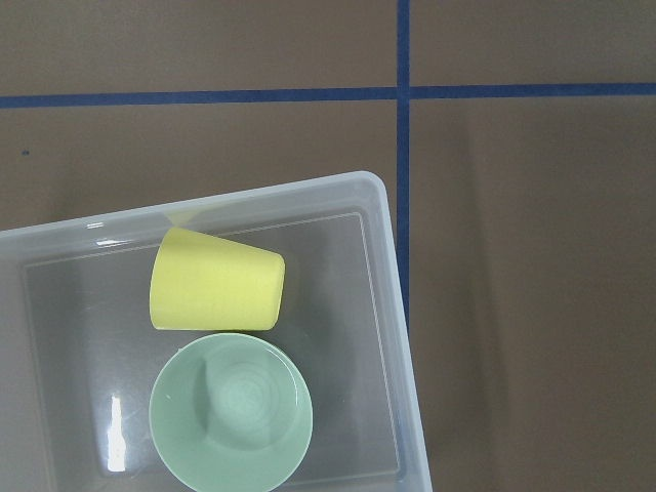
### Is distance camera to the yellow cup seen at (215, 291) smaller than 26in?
Yep

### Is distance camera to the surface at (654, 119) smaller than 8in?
Nope

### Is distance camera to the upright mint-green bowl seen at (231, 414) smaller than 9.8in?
Nope

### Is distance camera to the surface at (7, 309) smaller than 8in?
Nope

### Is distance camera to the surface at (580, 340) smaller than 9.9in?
Nope

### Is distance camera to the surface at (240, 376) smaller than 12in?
Nope

